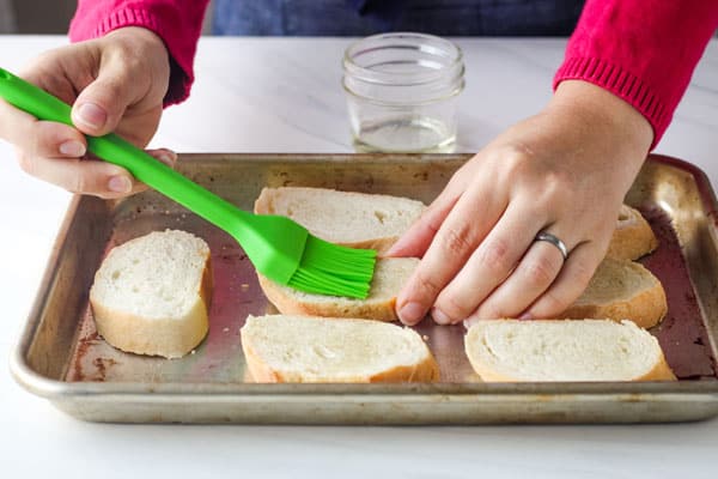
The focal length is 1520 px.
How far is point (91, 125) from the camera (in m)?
0.76
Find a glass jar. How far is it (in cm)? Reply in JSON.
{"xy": [403, 92], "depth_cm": 93.3}
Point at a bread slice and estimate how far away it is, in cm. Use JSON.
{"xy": [565, 351], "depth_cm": 76.6}
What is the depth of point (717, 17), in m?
0.83
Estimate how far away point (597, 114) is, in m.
0.80
